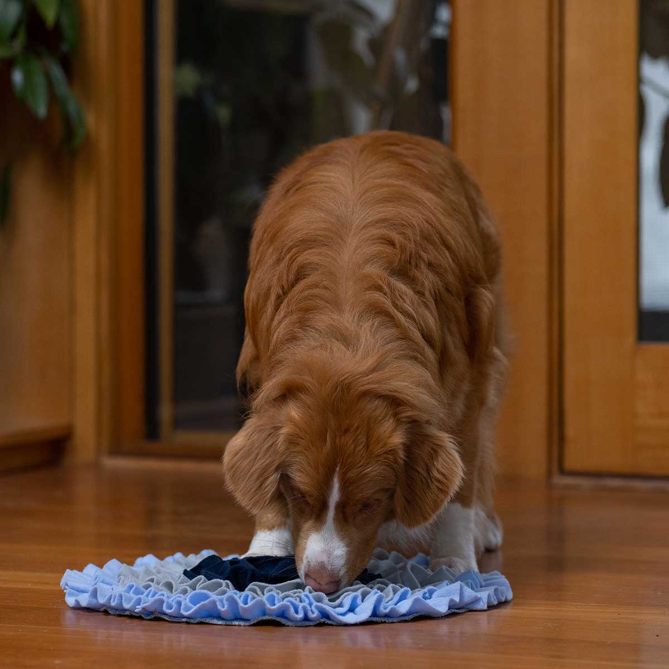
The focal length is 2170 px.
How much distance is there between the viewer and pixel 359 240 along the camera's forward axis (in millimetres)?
3900

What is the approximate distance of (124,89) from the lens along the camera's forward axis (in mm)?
7574

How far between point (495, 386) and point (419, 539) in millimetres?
364

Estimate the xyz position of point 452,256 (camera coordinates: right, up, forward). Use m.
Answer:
(0.22, 0.15, 4.08)

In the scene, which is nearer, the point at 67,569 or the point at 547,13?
the point at 67,569

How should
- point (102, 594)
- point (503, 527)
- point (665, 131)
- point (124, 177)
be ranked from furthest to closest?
point (124, 177) > point (665, 131) > point (503, 527) > point (102, 594)

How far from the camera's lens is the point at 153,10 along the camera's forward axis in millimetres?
7643

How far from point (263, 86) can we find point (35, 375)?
1422 millimetres

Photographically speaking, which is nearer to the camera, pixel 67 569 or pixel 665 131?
pixel 67 569

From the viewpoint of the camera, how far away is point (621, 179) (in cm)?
645

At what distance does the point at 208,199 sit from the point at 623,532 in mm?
3388

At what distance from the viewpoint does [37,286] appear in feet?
24.7

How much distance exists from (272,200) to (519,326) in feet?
7.45

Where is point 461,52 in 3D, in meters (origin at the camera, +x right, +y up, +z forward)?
(0.40, 0.88, 6.74)

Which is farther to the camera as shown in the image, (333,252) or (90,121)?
(90,121)

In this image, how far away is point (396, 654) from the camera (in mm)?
3175

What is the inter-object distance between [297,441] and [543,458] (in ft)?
10.4

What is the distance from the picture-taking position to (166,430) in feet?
25.5

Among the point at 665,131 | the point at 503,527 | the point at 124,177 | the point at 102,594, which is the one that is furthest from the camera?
the point at 124,177

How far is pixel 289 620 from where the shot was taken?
3.50 m

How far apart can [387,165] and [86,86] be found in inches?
133

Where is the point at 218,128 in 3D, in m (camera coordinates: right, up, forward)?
(-0.43, 0.77, 8.11)

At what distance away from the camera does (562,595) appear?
3925 millimetres
